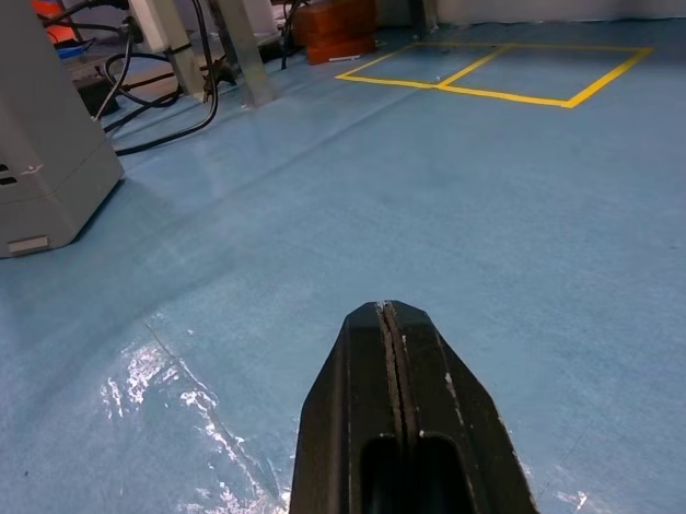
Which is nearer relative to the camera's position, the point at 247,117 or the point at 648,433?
the point at 648,433

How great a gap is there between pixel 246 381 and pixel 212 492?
0.149 ft

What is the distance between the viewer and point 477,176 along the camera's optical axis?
278mm

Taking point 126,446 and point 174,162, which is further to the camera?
point 174,162

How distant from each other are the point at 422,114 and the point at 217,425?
0.315 m

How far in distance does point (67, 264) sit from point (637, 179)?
1.188 feet

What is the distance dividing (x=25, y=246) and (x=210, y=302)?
184 millimetres

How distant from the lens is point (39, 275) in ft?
0.932

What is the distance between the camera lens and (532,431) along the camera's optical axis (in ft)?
0.459

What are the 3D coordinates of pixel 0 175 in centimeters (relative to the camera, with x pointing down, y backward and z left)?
(-5.5, -28.3, 22.8)

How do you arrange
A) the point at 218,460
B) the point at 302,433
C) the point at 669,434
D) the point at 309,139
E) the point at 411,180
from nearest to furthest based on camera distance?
the point at 302,433 < the point at 669,434 < the point at 218,460 < the point at 411,180 < the point at 309,139

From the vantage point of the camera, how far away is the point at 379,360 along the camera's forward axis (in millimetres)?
73

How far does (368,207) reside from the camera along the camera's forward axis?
27.5 cm

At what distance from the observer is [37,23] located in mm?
311

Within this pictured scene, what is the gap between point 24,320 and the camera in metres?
0.243

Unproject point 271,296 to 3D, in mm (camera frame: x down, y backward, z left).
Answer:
(21, -221, 36)

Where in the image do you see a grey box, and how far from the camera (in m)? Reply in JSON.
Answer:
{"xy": [36, 156], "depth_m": 0.288}

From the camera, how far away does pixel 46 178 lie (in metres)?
0.295
